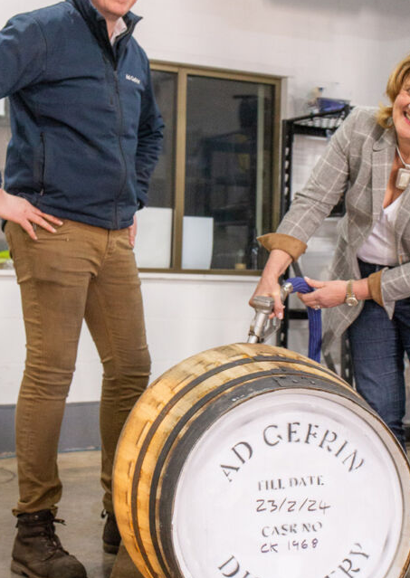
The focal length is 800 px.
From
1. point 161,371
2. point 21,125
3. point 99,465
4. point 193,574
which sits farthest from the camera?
point 161,371

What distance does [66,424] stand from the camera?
4.31 metres

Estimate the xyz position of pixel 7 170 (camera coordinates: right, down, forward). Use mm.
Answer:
(-546, -328, 2229)

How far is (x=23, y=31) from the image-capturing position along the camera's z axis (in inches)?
81.4

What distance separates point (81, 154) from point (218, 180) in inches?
114

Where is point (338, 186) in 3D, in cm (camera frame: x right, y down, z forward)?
(38, -29, 226)

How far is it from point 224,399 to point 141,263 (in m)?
3.30

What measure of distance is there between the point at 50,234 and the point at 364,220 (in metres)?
0.86

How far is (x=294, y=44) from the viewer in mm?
5005

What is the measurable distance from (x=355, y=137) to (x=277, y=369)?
87 centimetres

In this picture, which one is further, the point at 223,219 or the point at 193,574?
the point at 223,219

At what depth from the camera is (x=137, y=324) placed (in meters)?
2.34

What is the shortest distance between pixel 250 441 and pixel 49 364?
0.82 meters

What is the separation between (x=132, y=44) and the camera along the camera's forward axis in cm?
239

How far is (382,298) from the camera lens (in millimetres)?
2105

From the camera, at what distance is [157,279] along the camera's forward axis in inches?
182

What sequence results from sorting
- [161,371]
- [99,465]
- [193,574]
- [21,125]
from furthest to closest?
[161,371]
[99,465]
[21,125]
[193,574]

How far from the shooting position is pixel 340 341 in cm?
488

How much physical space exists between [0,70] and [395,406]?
4.55 ft

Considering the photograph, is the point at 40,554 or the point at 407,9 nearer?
the point at 40,554

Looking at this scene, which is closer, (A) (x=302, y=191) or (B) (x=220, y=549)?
(B) (x=220, y=549)

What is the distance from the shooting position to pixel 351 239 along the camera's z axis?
2.24 meters

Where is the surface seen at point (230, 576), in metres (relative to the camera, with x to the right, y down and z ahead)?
(0.05, 0.55, 1.51)
